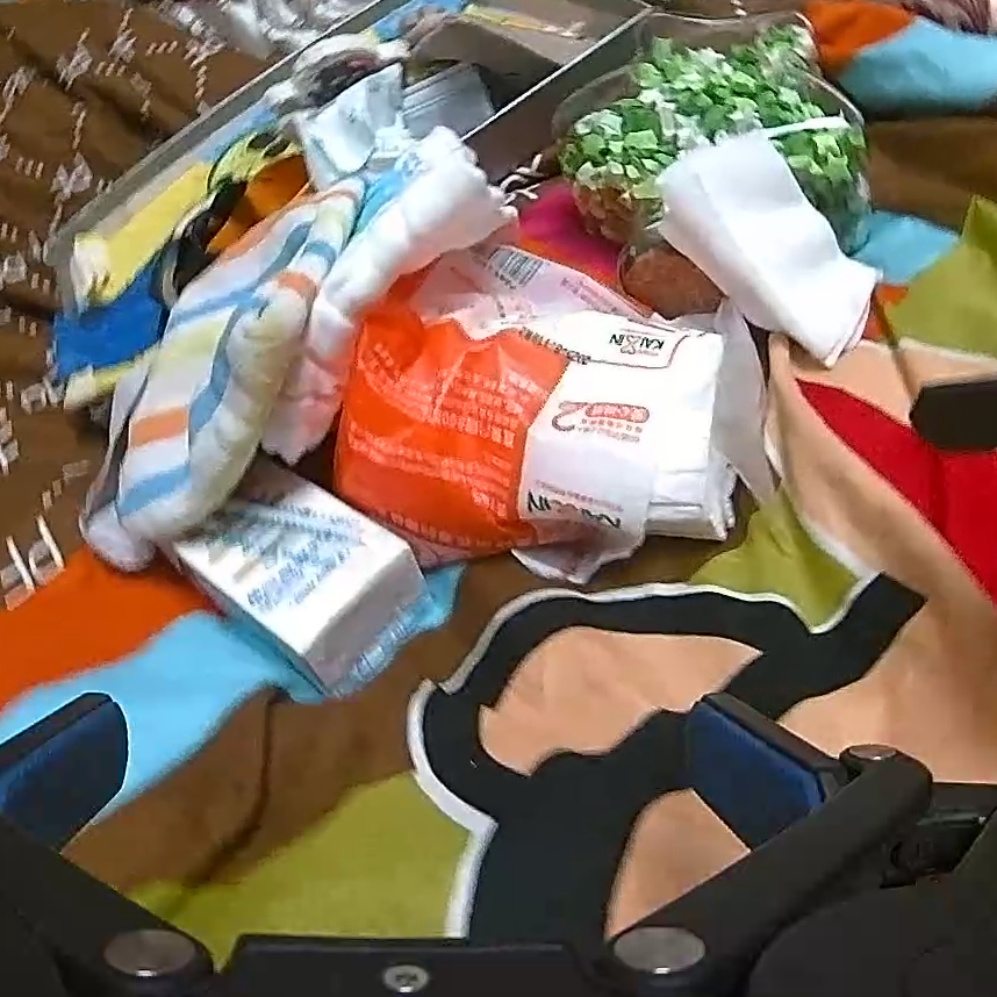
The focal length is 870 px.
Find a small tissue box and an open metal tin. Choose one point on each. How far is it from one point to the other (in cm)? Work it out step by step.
Small tissue box: pixel (305, 575), depth ≈ 29.5 cm
Open metal tin: pixel (490, 41), depth ≈ 39.3 cm
Offset in the image plane ≈ 26.5 cm
Depth offset = 39.3 - 29.5 = 9.8 cm
Distance = sqrt(offset in the image plane^2 + depth offset^2) = sqrt(26.5^2 + 9.8^2) = 28.3 cm
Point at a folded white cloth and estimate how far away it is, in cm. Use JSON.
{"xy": [767, 248], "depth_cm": 28.7}
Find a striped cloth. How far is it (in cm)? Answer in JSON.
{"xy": [223, 365], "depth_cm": 28.3}
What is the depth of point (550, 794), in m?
0.210
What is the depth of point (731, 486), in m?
0.256
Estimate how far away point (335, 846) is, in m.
0.217
